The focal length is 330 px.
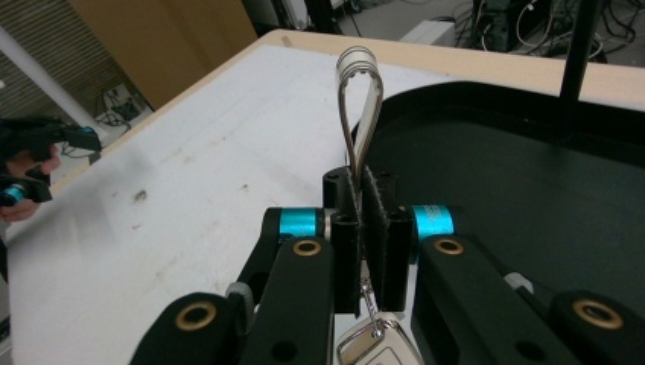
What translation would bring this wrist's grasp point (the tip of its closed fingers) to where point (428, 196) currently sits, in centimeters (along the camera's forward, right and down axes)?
(15.9, 7.8, 0.6)

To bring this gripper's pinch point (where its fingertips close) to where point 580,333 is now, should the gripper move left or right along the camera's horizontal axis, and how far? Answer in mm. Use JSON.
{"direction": "right", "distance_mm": 30}

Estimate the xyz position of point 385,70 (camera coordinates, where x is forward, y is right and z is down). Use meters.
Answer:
(0.429, 0.082, -0.145)

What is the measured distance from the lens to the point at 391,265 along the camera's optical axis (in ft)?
0.267

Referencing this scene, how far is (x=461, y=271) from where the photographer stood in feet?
0.202

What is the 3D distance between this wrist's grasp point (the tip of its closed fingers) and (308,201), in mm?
201

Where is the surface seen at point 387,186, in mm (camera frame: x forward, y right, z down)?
(94, 18, 1)

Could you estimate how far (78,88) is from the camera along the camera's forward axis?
90.55 inches

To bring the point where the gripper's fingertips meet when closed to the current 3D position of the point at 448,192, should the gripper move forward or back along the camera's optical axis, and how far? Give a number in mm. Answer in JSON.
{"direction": "forward", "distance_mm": 156}

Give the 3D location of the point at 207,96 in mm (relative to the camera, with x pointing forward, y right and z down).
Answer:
(555, -193, -144)

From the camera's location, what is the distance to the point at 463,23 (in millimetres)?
1646

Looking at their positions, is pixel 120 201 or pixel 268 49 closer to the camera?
pixel 120 201

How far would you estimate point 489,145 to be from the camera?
28.7 centimetres

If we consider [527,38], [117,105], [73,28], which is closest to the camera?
[527,38]

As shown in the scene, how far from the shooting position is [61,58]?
2.215 metres

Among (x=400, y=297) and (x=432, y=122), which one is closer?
(x=400, y=297)

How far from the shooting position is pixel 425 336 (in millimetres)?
71

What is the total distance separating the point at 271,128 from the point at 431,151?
0.205 m

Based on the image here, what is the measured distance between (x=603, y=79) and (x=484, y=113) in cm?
13.0

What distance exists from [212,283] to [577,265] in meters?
0.265

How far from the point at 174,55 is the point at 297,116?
1541 millimetres

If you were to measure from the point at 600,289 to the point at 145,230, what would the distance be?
39.6 cm

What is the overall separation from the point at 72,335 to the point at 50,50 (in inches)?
103.81

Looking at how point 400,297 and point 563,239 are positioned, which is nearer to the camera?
point 400,297

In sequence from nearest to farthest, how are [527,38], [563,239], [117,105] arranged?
1. [563,239]
2. [527,38]
3. [117,105]

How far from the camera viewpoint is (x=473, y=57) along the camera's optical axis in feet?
1.356

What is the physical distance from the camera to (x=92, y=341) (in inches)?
11.11
